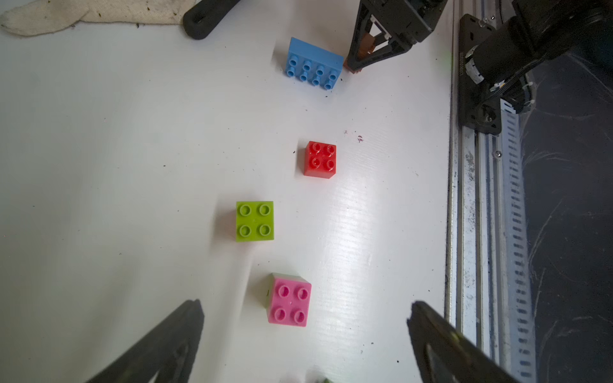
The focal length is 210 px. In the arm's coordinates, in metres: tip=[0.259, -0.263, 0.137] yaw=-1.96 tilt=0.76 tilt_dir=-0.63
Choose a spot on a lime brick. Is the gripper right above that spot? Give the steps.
Lime brick: at (254, 221)
Where the gripper would land: (282, 285)
Error right in the image ≈ -0.024 m
Error up in the image ≈ 0.048 m
Image right, in the arm's axes = (cos(yaw), sin(yaw)) = (cos(-1.96), sin(-1.96)) = (-0.379, -0.925)
Image up, in the arm's axes = (-sin(yaw), cos(yaw)) = (0.925, -0.379)
Move = error right * image right + error up * image up = -0.024 * (-0.379, -0.925) + 0.048 * (0.925, -0.379) = (0.053, 0.004) m
Goal = tip + move = (0.259, -0.263) + (0.053, 0.004) = (0.312, -0.259) m
Distance to move = sqrt(0.053^2 + 0.004^2) = 0.053 m
Lined up (within 0.02 m)? 0.053 >= 0.02, so no
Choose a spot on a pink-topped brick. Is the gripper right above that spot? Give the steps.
Pink-topped brick: at (291, 300)
Where the gripper would land: (282, 285)
Error right in the image ≈ 0.008 m
Error up in the image ≈ -0.011 m
Image right, in the arm's axes = (cos(yaw), sin(yaw)) = (cos(-1.96), sin(-1.96)) = (-0.379, -0.925)
Image up, in the arm's axes = (-sin(yaw), cos(yaw)) = (0.925, -0.379)
Move = error right * image right + error up * image up = 0.008 * (-0.379, -0.925) + (-0.011) * (0.925, -0.379) = (-0.013, -0.003) m
Goal = tip + move = (0.259, -0.263) + (-0.013, -0.003) = (0.246, -0.266) m
Distance to move = sqrt((-0.013)^2 + (-0.003)^2) = 0.013 m
Lined up (within 0.02 m)? 0.013 < 0.02, so yes
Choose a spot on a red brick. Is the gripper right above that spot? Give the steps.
Red brick: at (320, 159)
Where the gripper would land: (282, 285)
Error right in the image ≈ 0.040 m
Error up in the image ≈ 0.114 m
Image right, in the arm's axes = (cos(yaw), sin(yaw)) = (cos(-1.96), sin(-1.96)) = (-0.379, -0.925)
Image up, in the arm's axes = (-sin(yaw), cos(yaw)) = (0.925, -0.379)
Move = error right * image right + error up * image up = 0.040 * (-0.379, -0.925) + 0.114 * (0.925, -0.379) = (0.090, -0.080) m
Goal = tip + move = (0.259, -0.263) + (0.090, -0.080) = (0.349, -0.343) m
Distance to move = sqrt(0.090^2 + (-0.080)^2) = 0.120 m
Lined up (within 0.02 m)? 0.120 >= 0.02, so no
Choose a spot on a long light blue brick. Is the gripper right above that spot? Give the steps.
Long light blue brick: at (313, 64)
Where the gripper would land: (282, 285)
Error right in the image ≈ 0.031 m
Error up in the image ≈ 0.218 m
Image right, in the arm's axes = (cos(yaw), sin(yaw)) = (cos(-1.96), sin(-1.96)) = (-0.379, -0.925)
Image up, in the arm's axes = (-sin(yaw), cos(yaw)) = (0.925, -0.379)
Move = error right * image right + error up * image up = 0.031 * (-0.379, -0.925) + 0.218 * (0.925, -0.379) = (0.190, -0.111) m
Goal = tip + move = (0.259, -0.263) + (0.190, -0.111) = (0.449, -0.374) m
Distance to move = sqrt(0.190^2 + (-0.111)^2) = 0.220 m
Lined up (within 0.02 m)? 0.220 >= 0.02, so no
